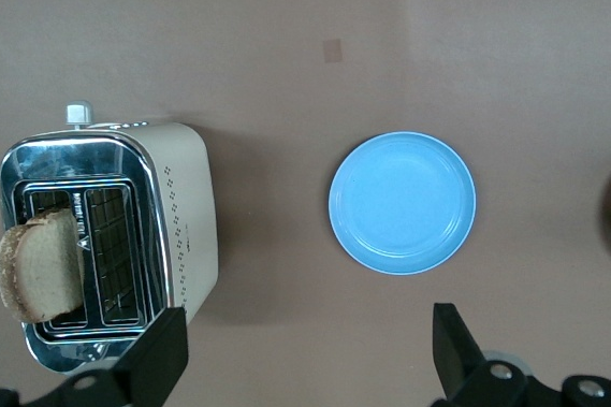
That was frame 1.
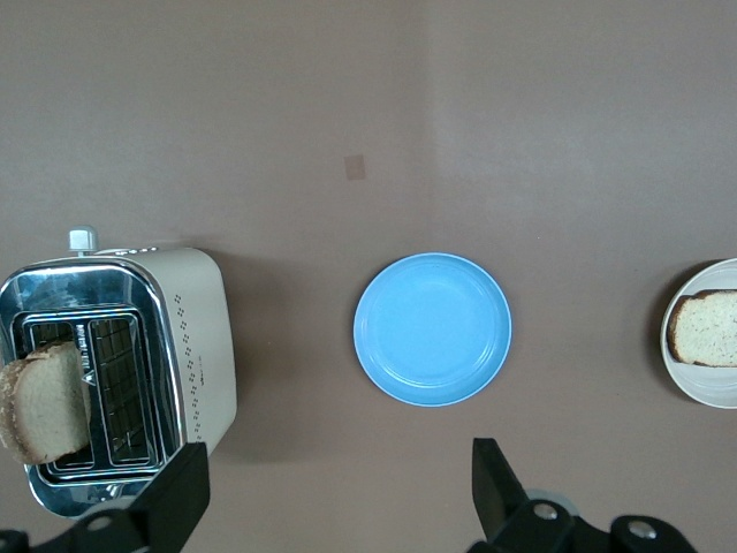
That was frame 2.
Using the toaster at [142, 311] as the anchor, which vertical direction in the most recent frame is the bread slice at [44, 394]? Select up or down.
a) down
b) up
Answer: a
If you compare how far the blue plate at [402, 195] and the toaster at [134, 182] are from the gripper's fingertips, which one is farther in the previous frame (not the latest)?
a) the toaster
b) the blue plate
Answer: b
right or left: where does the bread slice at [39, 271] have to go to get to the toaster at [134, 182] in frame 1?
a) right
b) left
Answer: a
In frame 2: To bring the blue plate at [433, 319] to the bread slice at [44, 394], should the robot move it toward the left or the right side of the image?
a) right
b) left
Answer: b
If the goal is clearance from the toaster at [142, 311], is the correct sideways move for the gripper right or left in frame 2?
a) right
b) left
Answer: a
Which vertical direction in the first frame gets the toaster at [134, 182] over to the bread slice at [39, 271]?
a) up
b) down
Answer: b
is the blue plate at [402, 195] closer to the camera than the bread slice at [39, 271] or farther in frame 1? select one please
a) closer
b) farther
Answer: b
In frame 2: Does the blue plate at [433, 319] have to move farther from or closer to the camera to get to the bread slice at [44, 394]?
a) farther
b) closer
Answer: b
